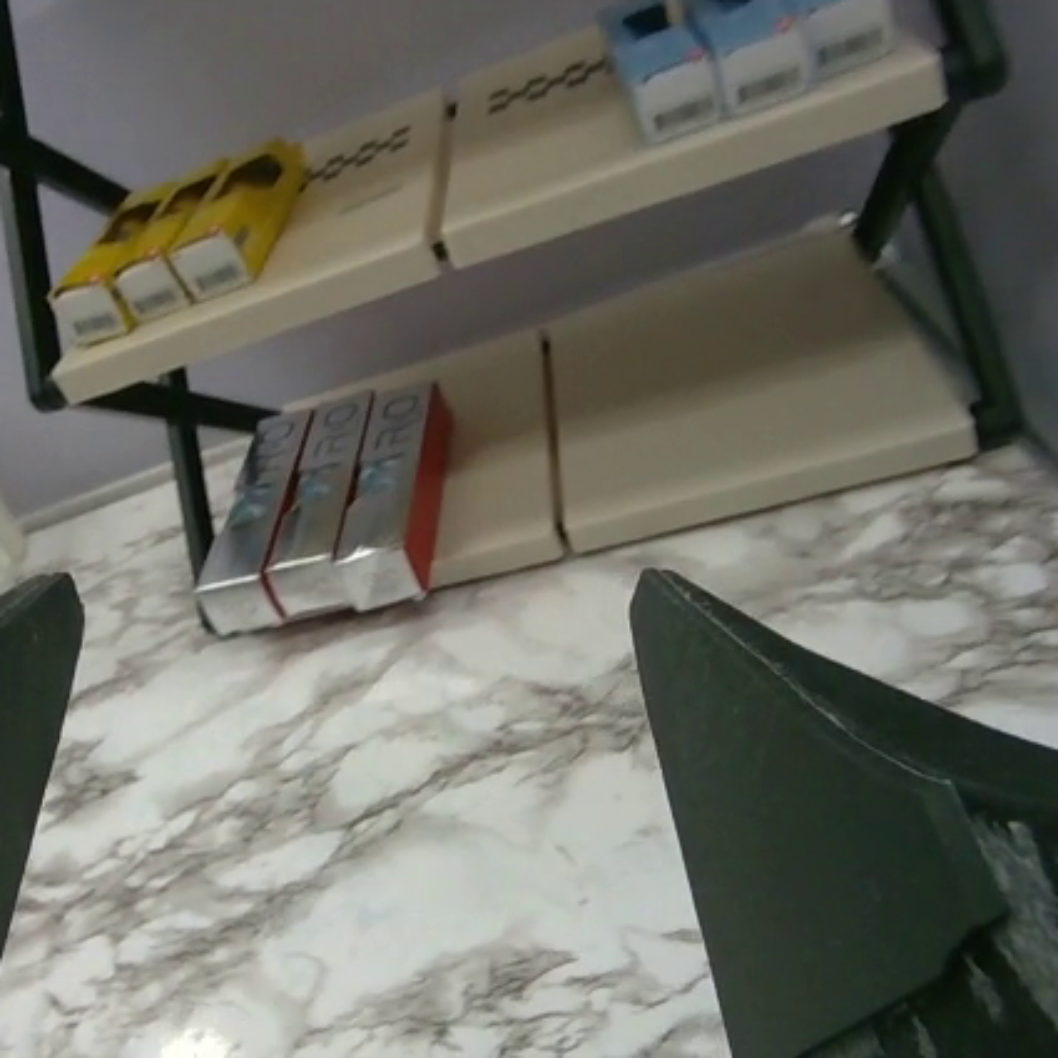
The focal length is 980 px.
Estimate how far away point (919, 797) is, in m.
0.069
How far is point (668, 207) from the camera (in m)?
0.761
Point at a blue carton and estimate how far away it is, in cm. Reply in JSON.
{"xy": [663, 63], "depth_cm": 44.2}
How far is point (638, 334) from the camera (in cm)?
71.6
